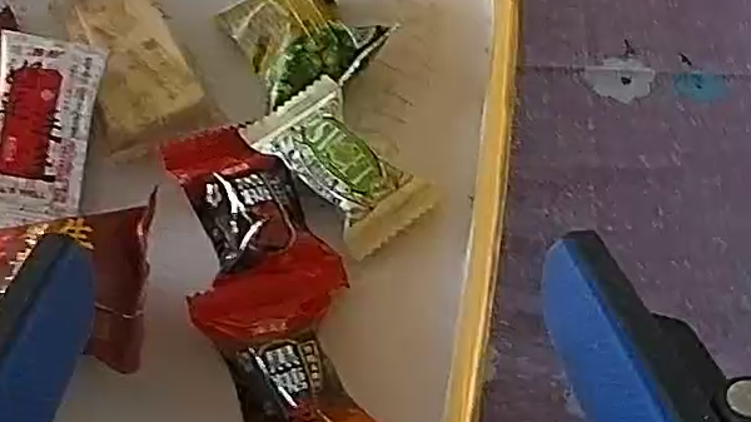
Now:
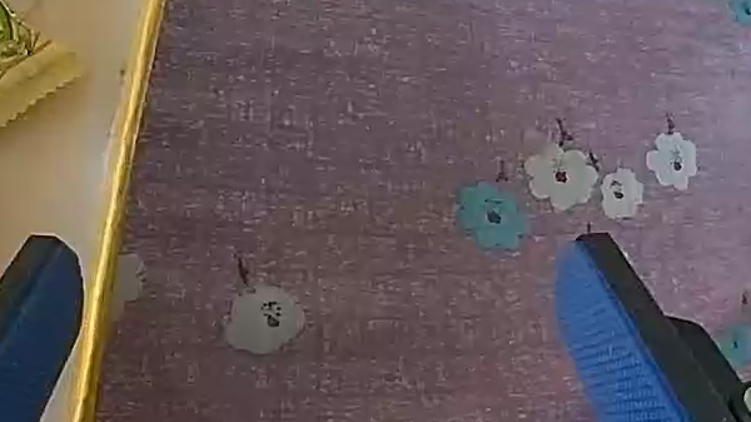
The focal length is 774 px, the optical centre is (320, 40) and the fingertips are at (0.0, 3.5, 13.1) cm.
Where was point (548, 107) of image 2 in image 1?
out of view
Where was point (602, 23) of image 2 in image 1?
out of view
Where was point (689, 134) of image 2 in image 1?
out of view
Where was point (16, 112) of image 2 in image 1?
[388, 235]
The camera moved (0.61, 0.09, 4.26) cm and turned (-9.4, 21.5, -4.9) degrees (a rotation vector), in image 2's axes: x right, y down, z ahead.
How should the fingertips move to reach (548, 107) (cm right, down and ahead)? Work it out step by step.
In image 1: out of view, so can't triangulate
Estimated depth ≈ 24.1 cm
Right of the camera ≈ 7.4 cm
Down from the camera ≈ 2.2 cm
From the fingertips = (right, down, depth) − fingertips = (7.4, 2.2, 24.1) − (0.0, 3.5, 13.1) = (7.4, -1.3, 11.0) cm
If I closed now, would that point be between the fingertips? no
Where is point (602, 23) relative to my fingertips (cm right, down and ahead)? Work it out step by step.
In image 1: out of view, so can't triangulate
Estimated depth ≈ 27.3 cm
Right of the camera ≈ 10.5 cm
Down from the camera ≈ -0.6 cm
From the fingertips = (right, down, depth) − fingertips = (10.5, -0.6, 27.3) − (0.0, 3.5, 13.1) = (10.5, -4.1, 14.2) cm
If I closed now, would that point be between the fingertips? no
